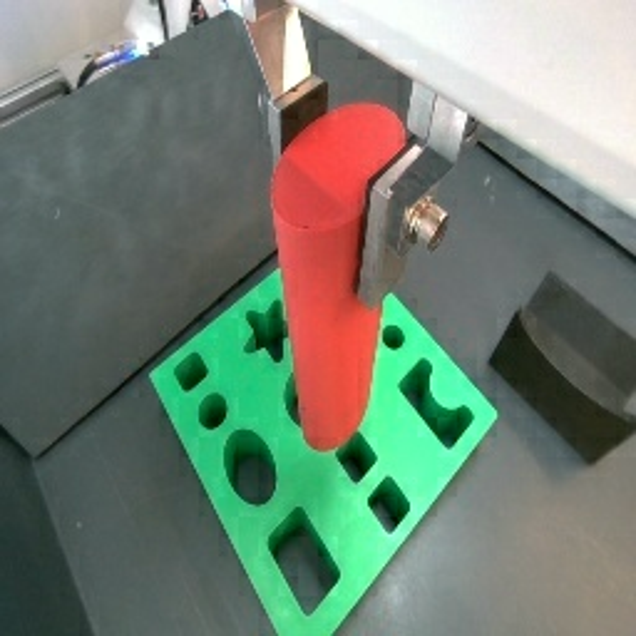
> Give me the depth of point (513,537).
349 millimeters
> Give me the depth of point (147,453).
387 millimeters
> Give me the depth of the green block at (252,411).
353 millimeters
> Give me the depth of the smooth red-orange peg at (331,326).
159 millimeters
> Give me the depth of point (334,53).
508 millimeters
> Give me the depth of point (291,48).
138 millimeters
